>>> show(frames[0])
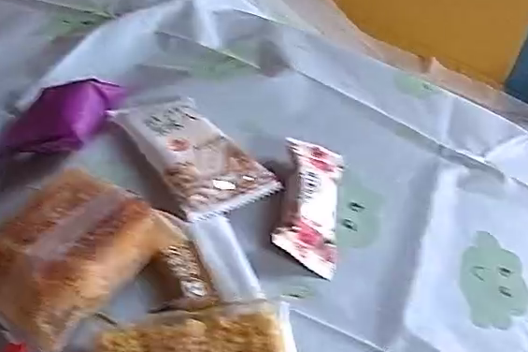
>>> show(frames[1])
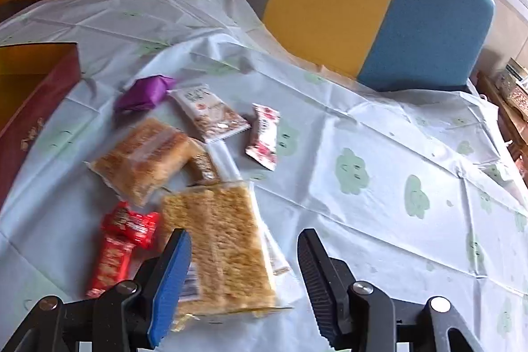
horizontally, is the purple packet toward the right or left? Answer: left
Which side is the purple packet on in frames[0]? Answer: left
